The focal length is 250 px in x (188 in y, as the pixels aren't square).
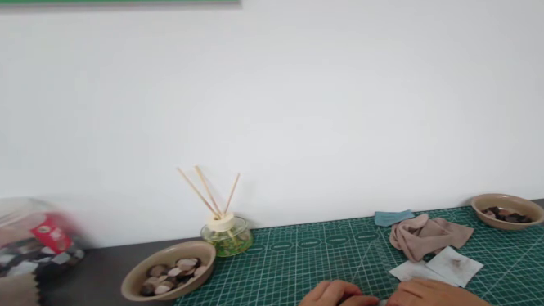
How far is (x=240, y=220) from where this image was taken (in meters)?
0.436

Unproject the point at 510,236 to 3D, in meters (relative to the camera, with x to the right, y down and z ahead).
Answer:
(0.389, 0.180, 0.317)

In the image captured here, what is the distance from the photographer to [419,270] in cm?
29.6

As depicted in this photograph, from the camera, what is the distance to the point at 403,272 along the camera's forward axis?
11.76 inches

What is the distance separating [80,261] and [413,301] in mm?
537

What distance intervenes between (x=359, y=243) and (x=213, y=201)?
252 mm

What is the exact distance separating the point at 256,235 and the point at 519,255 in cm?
43.3

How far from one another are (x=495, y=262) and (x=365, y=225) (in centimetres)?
21.5

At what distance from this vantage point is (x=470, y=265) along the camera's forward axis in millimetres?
283

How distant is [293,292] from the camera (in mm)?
320

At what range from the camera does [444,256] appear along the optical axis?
0.305 metres

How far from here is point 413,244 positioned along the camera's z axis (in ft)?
1.048

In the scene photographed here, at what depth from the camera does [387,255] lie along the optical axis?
0.343 m

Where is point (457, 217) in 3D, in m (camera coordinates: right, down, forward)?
(0.343, 0.159, 0.393)

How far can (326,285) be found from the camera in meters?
0.279

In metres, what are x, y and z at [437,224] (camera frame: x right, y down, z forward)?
(0.268, 0.154, 0.350)
